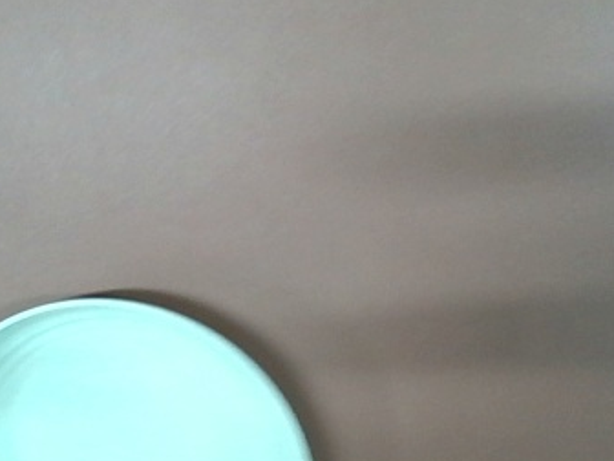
Q: Based on this photo, what's the distance between pixel [66, 368] and pixel [178, 441]?
A: 101 mm
B: 68 mm
A: B
Q: I need the actual distance from pixel [329, 214] to pixel [362, 353], not the on-screen one.
A: 153 mm
B: 71 mm
C: 709 mm
D: 329 mm
A: B
Q: Give the depth of pixel [178, 441] relative to the camera.
A: 1162 mm
B: 2106 mm
C: 354 mm
D: 641 mm
A: C
Q: Give the depth of pixel [492, 53] relative to the camera.
A: 149 mm
B: 324 mm
C: 704 mm
D: 1533 mm
A: B
